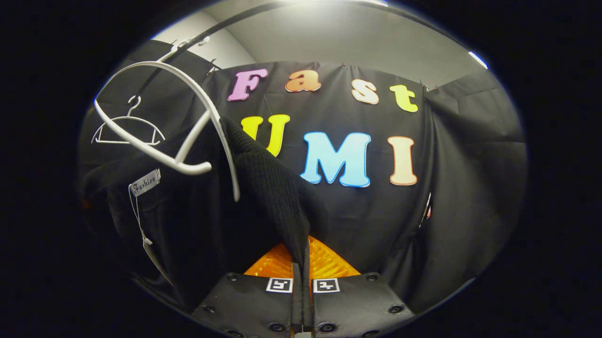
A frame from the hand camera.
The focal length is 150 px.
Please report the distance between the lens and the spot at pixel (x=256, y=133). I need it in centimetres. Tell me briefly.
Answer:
It's roughly 76.8 centimeters from the lens.
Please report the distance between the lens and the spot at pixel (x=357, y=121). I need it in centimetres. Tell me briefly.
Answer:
It's roughly 70.7 centimeters from the lens.
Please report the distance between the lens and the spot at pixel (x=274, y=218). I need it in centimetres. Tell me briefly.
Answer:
It's roughly 10.7 centimeters from the lens.
